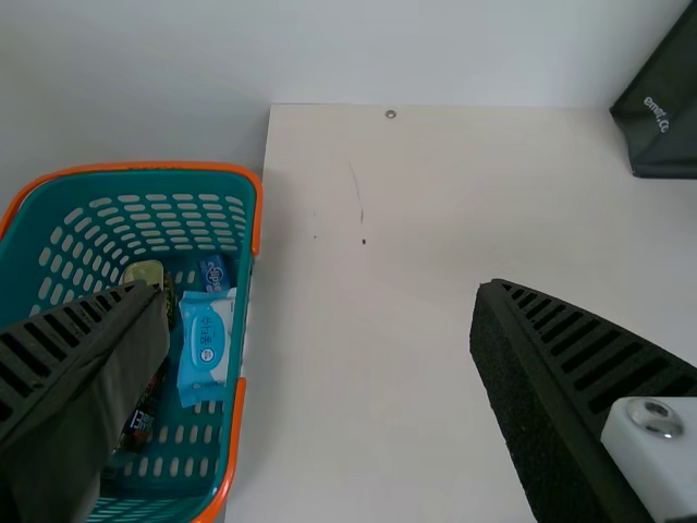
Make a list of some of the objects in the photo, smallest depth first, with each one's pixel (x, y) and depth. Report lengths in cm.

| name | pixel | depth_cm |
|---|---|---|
| teal plastic basket | [69, 234] | 51.0 |
| black bag | [657, 113] | 51.1 |
| blue wet wipes pack | [207, 318] | 54.3 |
| blue snack package | [215, 276] | 60.5 |

